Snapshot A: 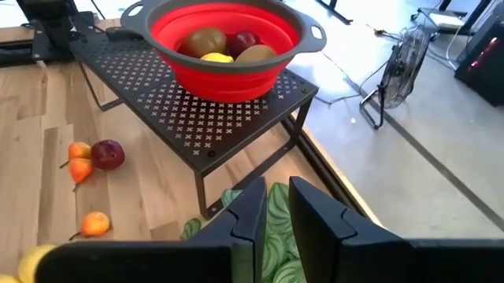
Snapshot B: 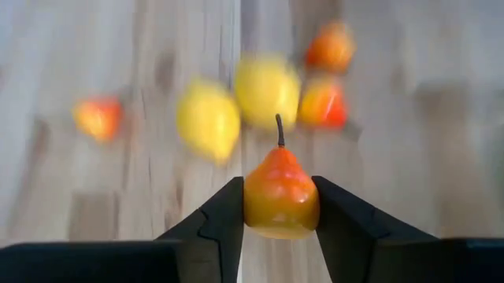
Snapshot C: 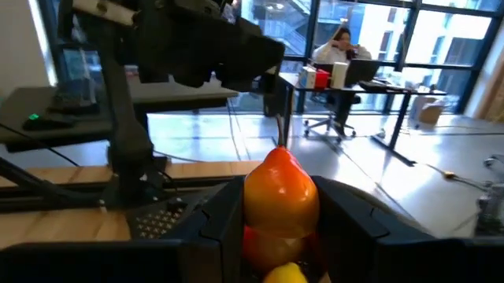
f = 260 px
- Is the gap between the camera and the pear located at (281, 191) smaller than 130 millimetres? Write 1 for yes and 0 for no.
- 1
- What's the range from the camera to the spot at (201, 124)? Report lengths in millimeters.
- Its depth is about 3457 millimetres.
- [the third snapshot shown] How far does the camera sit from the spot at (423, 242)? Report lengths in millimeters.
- It's 45 millimetres away.
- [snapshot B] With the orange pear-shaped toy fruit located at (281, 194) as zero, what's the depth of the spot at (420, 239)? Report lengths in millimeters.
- I'd say -32 millimetres.
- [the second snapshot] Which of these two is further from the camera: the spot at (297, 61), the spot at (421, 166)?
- That's the spot at (297, 61).
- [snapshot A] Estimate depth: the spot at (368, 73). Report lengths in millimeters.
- Looks like 2233 millimetres.
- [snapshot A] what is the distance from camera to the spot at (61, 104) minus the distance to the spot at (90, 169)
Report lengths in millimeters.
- By about 99 millimetres.
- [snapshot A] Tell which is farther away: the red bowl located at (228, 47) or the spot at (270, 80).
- My answer is the red bowl located at (228, 47).
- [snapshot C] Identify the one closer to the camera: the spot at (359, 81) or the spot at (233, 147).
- It looks like the spot at (359, 81) is nearer.
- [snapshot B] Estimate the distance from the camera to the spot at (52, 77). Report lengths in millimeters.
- Its depth is about 222 millimetres.
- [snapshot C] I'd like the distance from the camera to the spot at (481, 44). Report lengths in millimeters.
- Depth: 4354 millimetres.
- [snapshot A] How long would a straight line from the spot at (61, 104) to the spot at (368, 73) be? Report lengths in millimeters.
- 2278 millimetres
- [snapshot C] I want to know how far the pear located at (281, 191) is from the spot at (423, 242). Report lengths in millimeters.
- My estimate is 49 millimetres.
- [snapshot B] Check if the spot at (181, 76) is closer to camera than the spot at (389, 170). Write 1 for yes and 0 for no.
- 0
